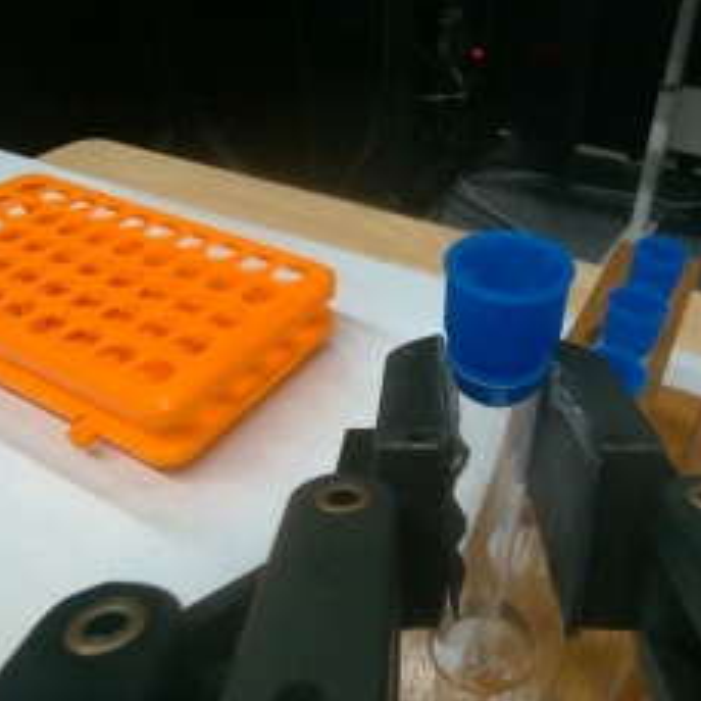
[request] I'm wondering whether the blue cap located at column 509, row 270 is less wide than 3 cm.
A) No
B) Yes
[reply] B)
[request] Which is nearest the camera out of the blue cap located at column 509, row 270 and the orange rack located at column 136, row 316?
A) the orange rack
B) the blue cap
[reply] B)
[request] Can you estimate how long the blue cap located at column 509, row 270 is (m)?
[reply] 0.021 m
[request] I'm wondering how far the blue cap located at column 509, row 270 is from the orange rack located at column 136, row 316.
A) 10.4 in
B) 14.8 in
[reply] A)
